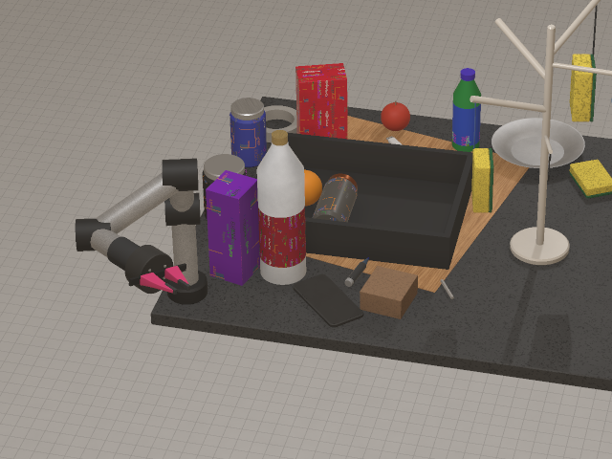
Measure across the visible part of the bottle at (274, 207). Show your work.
Physical size ≈ 8.5 cm
Edges: (258, 207), (304, 207)
Apparent size = 304 − 258 = 46 px
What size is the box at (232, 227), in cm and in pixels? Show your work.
Physical size ≈ 21.7 cm
Edges: (231, 171), (234, 283)
Apparent size = √((234 − 231)² + (283 − 171)²) = 112 px
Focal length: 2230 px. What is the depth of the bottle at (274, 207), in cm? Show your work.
Depth = focal length × physical size / apparent size = 2230 × 8.5 / 46 = 412.1 cm
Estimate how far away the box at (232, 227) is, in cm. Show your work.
Depth = focal length × physical size / apparent size = 2230 × 21.7 / 112 = 432.1 cm
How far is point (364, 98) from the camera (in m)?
6.251
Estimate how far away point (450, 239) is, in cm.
424.5
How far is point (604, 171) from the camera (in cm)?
449.3
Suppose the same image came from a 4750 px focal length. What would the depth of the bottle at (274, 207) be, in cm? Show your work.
Depth = focal length × physical size / apparent size = 4750 × 8.5 / 46 = 877.7 cm
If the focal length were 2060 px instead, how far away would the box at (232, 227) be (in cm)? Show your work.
Depth = focal length × physical size / apparent size = 2060 × 21.7 / 112 = 399.1 cm
